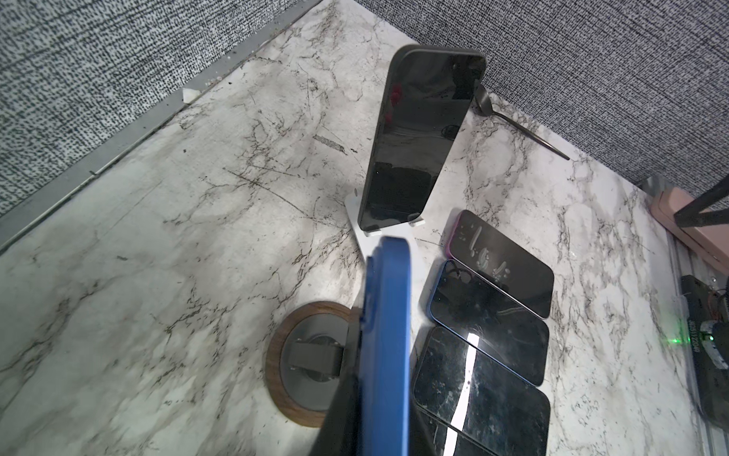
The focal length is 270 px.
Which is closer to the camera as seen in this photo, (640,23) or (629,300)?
(629,300)

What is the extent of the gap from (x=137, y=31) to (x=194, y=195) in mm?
161

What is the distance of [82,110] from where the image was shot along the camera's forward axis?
0.840 ft

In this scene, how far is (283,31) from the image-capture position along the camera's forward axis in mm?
398

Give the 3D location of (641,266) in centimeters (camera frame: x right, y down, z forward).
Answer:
(43.1, 5.5, 40.1)

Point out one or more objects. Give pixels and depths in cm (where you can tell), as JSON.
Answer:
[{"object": "blue phone", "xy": [387, 336]}, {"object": "spoon", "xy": [513, 122], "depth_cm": 44.8}]

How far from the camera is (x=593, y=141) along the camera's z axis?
20.86 inches

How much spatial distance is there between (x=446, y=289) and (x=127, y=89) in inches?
15.25

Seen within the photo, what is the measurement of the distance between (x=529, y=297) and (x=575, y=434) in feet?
0.43

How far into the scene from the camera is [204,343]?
0.720 feet

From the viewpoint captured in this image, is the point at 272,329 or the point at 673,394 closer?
the point at 272,329

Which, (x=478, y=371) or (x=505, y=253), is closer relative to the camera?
(x=478, y=371)

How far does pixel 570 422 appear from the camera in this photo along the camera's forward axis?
27.3 cm

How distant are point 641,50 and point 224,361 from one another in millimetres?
686

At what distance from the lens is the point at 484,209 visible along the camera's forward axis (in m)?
0.36

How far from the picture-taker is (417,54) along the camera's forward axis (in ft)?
0.50

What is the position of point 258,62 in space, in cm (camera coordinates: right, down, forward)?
(-13.9, -20.4, 35.5)

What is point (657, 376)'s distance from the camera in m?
0.33
